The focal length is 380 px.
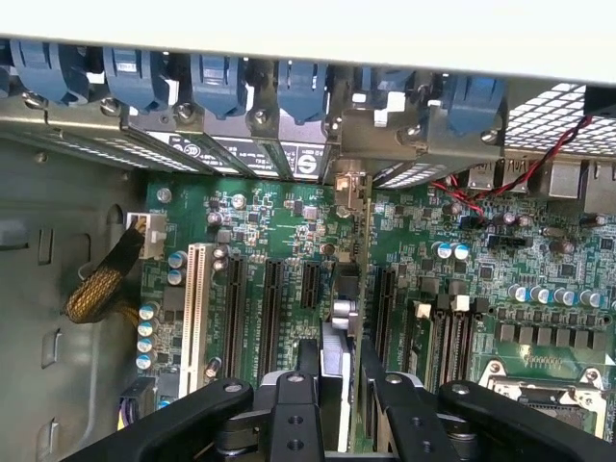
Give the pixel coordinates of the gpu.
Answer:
(346,308)

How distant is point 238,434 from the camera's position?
0.308ft

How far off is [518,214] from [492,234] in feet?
0.060

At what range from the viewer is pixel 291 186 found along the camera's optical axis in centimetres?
21.2

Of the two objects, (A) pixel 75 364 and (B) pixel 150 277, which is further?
(B) pixel 150 277

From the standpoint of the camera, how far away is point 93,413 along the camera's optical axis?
0.188 m

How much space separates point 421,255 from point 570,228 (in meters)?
0.086

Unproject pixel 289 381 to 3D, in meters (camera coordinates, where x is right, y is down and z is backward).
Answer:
(-0.005, 0.041, -0.107)

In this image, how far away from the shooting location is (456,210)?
201 mm

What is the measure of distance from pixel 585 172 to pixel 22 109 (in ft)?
0.744

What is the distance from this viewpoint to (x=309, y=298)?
0.685 ft

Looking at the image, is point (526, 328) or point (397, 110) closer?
point (397, 110)

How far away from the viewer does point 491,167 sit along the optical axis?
19.4 centimetres

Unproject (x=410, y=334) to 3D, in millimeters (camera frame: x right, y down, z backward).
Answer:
(58, 56, -213)

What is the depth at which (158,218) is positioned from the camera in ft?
0.662

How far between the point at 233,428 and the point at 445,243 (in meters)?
0.158

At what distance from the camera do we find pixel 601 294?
21.2 cm
